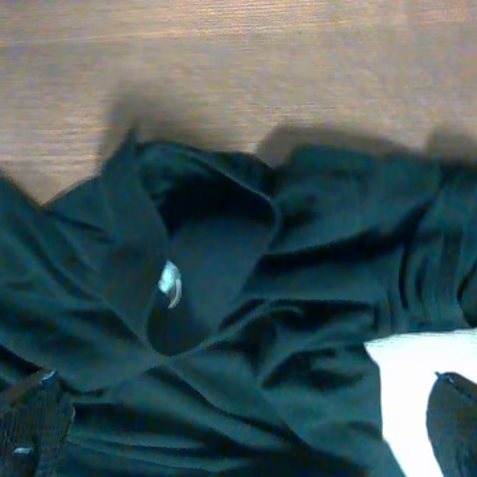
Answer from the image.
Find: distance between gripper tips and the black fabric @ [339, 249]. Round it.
23 centimeters
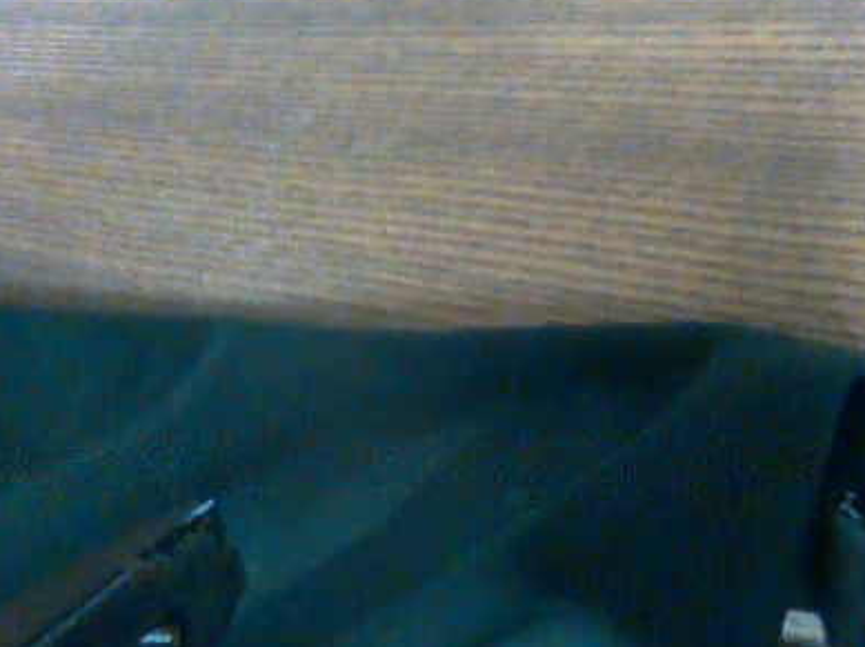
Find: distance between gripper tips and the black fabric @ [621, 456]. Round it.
3 centimeters
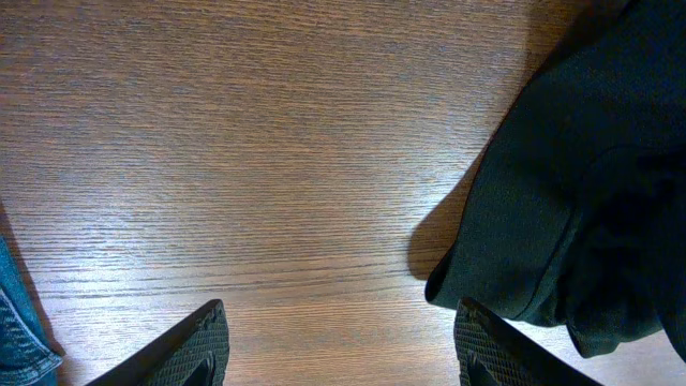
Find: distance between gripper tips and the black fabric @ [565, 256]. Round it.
18 centimeters
